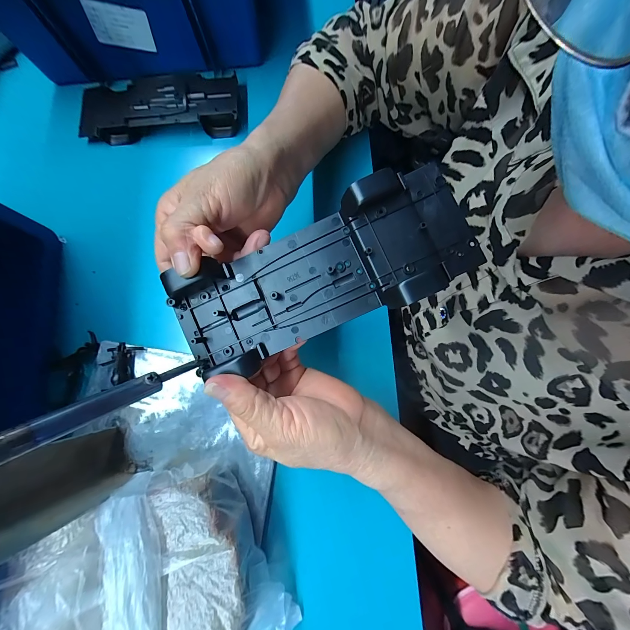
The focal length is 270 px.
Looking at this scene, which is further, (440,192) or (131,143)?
(131,143)

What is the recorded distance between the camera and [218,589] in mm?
193

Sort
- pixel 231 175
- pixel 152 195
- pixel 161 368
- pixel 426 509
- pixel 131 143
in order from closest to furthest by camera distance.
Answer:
pixel 231 175, pixel 426 509, pixel 161 368, pixel 131 143, pixel 152 195

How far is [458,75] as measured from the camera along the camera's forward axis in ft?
0.716

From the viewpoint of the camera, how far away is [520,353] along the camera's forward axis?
212 mm

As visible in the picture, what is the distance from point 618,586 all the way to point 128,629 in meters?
0.312

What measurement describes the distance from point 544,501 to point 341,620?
23.43 inches

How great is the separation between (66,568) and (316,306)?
23.9 centimetres

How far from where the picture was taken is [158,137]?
1.092 ft

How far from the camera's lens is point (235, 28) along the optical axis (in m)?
0.337

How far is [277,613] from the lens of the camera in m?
0.223

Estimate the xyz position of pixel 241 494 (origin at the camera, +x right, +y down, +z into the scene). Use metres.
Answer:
(-0.065, 0.160, 0.242)

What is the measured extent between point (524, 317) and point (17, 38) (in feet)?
1.936

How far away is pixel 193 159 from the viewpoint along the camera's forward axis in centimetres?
35.8

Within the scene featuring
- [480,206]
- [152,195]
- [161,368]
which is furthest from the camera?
[152,195]

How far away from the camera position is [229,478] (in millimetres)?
242

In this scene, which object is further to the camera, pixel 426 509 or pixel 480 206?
pixel 480 206

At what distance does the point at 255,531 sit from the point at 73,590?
5.00 inches

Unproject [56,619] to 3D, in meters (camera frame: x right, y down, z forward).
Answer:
(-0.163, 0.192, 0.171)

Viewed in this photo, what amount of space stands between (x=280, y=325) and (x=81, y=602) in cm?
23.1

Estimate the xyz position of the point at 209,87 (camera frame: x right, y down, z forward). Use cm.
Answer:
(-12.6, -27.3, 32.5)

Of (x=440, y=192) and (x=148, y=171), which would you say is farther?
(x=148, y=171)

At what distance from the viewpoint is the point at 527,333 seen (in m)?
0.199
